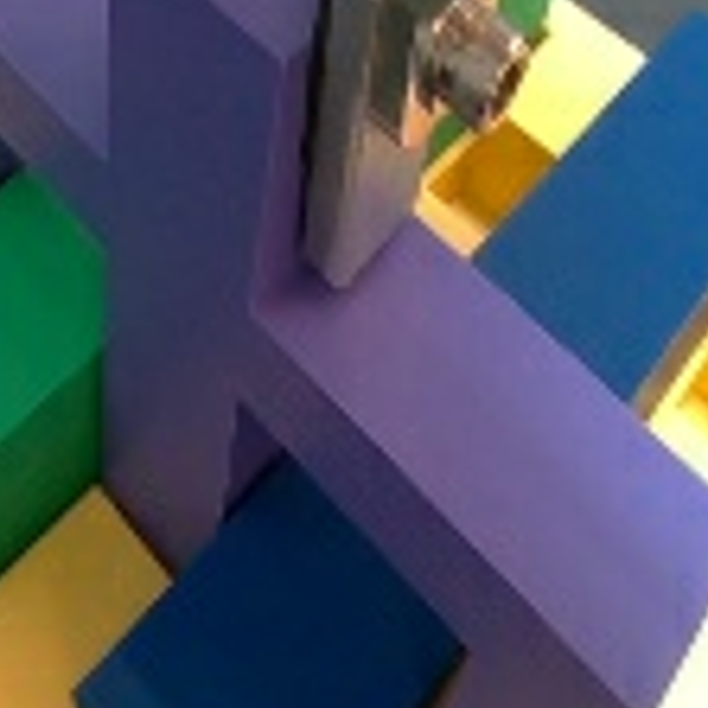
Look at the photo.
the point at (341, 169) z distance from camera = 12.5 centimetres
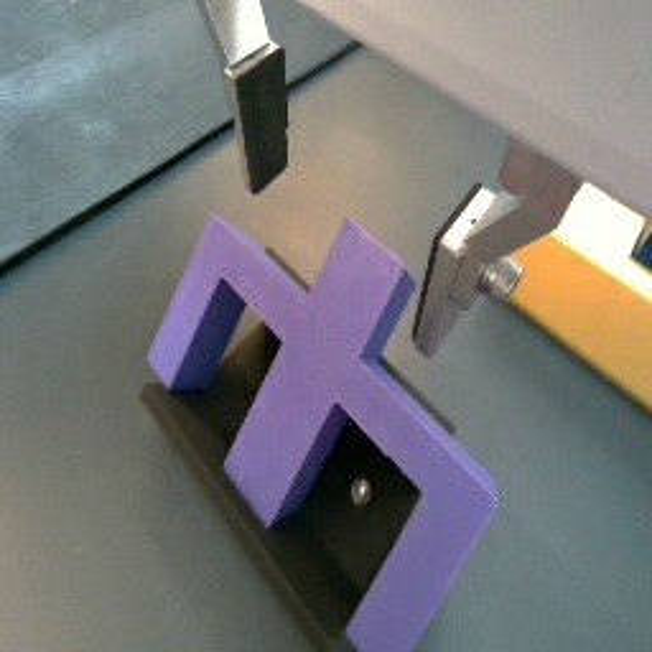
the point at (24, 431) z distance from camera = 21.5 centimetres
